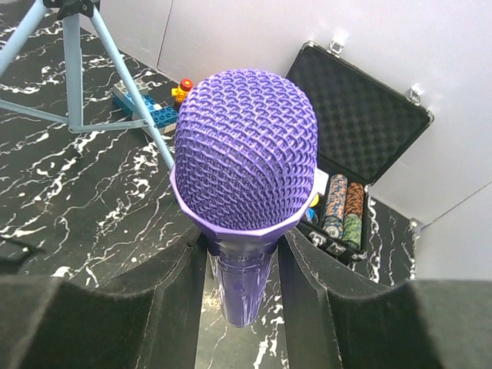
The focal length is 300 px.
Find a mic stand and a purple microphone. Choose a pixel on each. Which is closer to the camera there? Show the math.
Mic stand: pixel (71, 11), depth ≈ 33.5 cm
Purple microphone: pixel (243, 172), depth ≈ 7.7 cm
Comparison: 7.7 < 33.5
Closer: purple microphone
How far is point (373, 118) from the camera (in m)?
0.63
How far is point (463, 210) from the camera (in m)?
0.67
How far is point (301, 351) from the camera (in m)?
0.08
